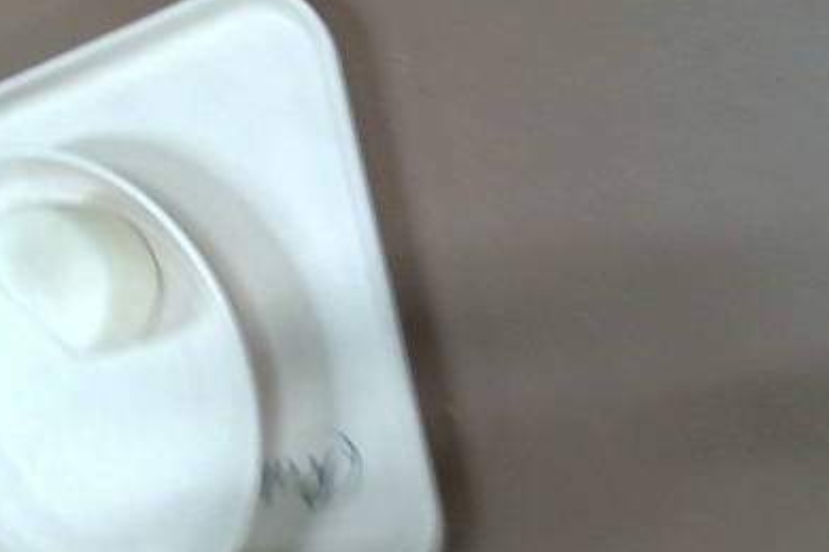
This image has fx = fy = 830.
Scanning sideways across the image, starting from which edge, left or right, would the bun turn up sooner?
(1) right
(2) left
(2)
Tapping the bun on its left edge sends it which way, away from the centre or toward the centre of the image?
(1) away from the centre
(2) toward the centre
(2)
